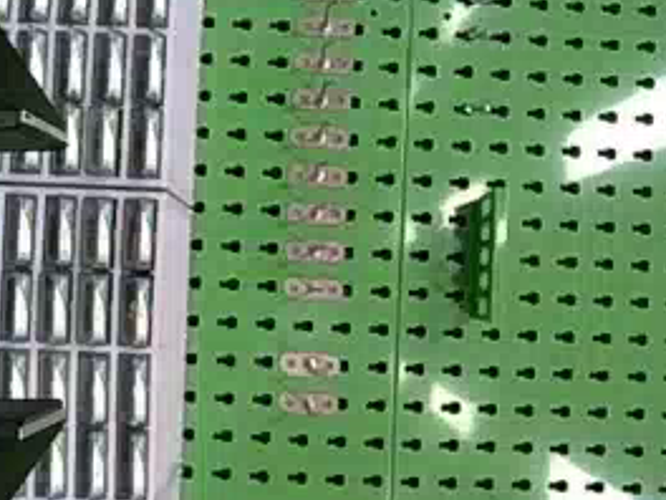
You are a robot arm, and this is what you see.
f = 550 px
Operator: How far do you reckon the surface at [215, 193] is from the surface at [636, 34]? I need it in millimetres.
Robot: 614 mm
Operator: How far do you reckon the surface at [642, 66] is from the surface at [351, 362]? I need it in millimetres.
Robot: 565 mm
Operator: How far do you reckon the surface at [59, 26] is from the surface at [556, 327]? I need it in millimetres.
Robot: 703 mm
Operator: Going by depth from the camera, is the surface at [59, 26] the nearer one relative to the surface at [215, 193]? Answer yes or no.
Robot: yes
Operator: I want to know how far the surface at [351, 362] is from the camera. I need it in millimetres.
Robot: 720 mm
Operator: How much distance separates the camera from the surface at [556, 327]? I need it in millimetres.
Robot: 744 mm
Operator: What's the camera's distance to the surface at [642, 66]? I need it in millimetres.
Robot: 777 mm
